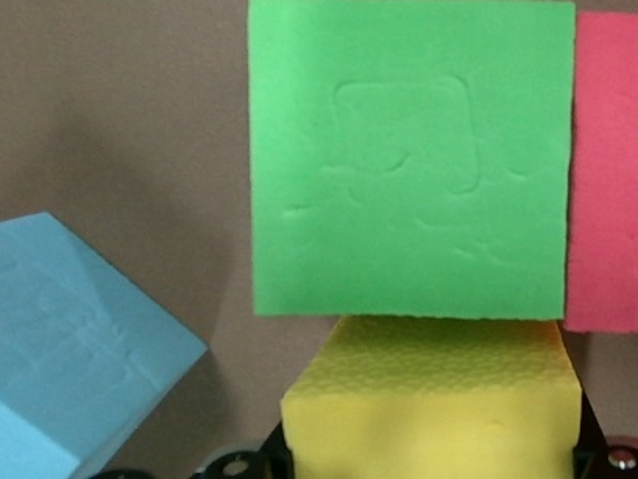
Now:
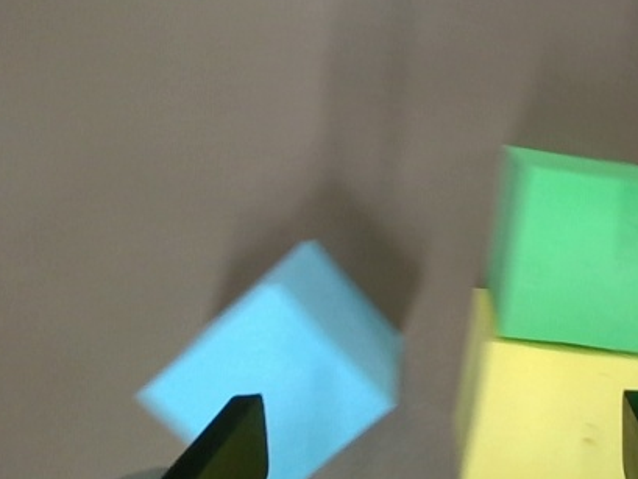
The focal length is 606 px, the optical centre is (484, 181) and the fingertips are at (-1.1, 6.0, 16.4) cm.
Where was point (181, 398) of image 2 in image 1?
out of view
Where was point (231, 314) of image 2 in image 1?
out of view
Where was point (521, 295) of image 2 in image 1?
[280, 234]
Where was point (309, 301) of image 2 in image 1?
out of view
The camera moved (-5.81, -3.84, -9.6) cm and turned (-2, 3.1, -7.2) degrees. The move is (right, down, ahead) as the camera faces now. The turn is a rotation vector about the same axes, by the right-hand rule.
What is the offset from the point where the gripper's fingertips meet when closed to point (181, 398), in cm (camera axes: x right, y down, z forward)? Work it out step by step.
Same point in image 1: out of view, so can't triangulate
Depth by eye ≈ 20.1 cm
Right of the camera = (x - centre x) * depth / focal length = (181 - 484) * 20.1 / 606 = -10.1 cm
Down from the camera = (y - centre y) * depth / focal length = (398 - 181) * 20.1 / 606 = 7.2 cm
Offset = (right, down, depth) - fingertips = (-10.1, 7.2, 20.1) - (-1.1, 6.0, 16.4) = (-9.0, 1.2, 3.7) cm
Between the fingers? no
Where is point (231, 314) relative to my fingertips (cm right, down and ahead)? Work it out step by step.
Same point in image 1: out of view, so can't triangulate
Depth by eye ≈ 20.0 cm
Right of the camera = (x - centre x) * depth / focal length = (231 - 484) * 20.0 / 606 = -8.3 cm
Down from the camera = (y - centre y) * depth / focal length = (314 - 181) * 20.0 / 606 = 4.4 cm
Offset = (right, down, depth) - fingertips = (-8.3, 4.4, 20.0) - (-1.1, 6.0, 16.4) = (-7.2, -1.6, 3.6) cm
Between the fingers? no
